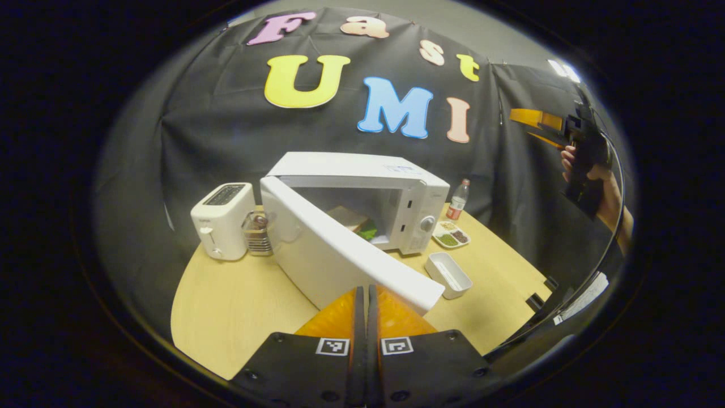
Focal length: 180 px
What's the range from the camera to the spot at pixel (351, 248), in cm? Around 16.7cm.
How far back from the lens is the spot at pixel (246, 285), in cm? Around 34.0cm.
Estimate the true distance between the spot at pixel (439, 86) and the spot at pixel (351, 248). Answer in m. Around 1.008m.
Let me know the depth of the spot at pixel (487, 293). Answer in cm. Around 39.0cm.
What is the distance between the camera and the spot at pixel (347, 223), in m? Around 0.560m.
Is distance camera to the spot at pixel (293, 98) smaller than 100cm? Yes.
